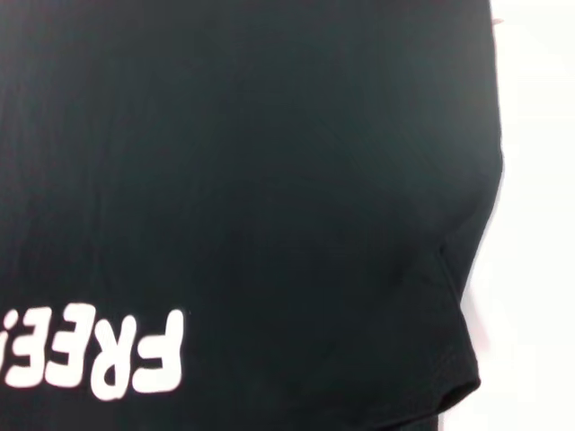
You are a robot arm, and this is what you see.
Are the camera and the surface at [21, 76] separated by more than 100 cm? nope
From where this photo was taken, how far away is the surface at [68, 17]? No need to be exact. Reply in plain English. 50 cm, roughly.
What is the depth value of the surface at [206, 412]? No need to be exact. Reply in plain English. It's roughly 30 cm from the lens.
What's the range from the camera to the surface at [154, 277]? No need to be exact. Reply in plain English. Roughly 35 cm.
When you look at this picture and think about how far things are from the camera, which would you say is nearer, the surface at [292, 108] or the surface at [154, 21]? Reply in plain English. The surface at [292, 108], it seems.
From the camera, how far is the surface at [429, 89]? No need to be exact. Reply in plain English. Looks like 30 cm.
